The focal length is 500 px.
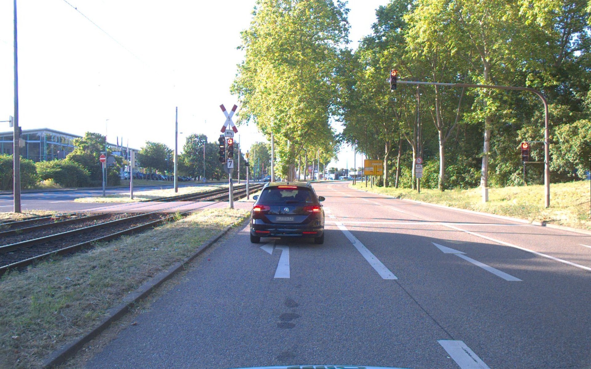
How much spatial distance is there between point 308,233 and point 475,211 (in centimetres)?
1686

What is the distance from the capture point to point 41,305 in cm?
502

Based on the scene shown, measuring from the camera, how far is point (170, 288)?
6.91m

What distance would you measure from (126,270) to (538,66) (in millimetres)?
34286

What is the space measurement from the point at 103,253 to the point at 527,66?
108 ft

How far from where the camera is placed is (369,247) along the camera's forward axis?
1183 centimetres

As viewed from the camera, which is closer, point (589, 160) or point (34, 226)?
point (34, 226)

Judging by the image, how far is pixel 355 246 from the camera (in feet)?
38.4

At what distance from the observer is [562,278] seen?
316 inches

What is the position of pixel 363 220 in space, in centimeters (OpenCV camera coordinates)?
(240, 141, 1899)

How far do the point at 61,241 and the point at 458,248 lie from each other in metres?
10.2

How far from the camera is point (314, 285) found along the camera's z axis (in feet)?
24.1

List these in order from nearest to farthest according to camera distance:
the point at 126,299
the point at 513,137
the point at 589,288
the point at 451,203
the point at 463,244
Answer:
the point at 126,299, the point at 589,288, the point at 463,244, the point at 451,203, the point at 513,137

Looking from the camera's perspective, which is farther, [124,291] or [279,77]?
[279,77]

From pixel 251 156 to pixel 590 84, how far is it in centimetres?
2332

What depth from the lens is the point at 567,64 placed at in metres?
38.4

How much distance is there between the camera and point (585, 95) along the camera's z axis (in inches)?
1339

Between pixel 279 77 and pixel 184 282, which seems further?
pixel 279 77

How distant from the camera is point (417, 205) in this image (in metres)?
31.0

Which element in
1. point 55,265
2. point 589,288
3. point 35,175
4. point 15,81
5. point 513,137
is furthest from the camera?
point 35,175

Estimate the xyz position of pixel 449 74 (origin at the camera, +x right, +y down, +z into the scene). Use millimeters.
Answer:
(18569, -12662, 61755)

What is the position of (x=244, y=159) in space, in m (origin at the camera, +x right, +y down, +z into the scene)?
(-3.80, -1.45, 34.09)

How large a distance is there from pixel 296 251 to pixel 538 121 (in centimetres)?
3022
